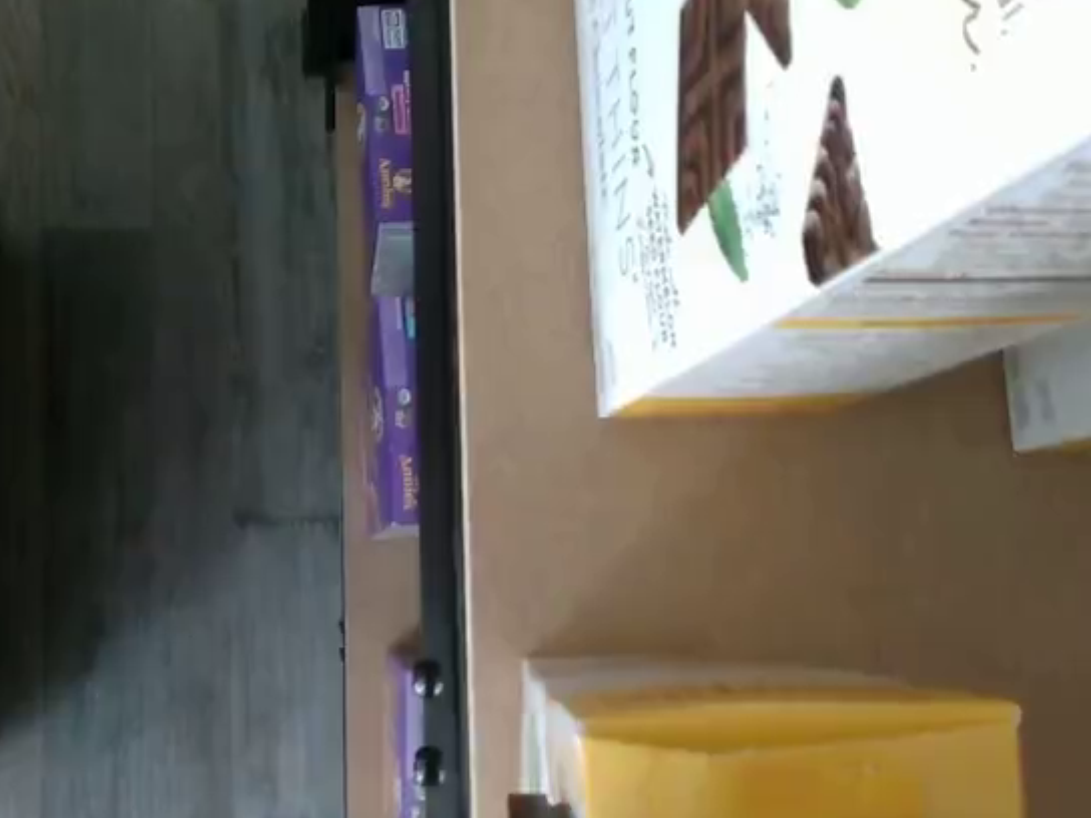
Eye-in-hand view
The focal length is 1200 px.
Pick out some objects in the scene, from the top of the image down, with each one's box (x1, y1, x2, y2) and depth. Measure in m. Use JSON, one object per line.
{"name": "purple box", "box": [357, 6, 413, 295], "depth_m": 0.745}
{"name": "purple box", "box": [367, 297, 419, 535], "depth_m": 0.713}

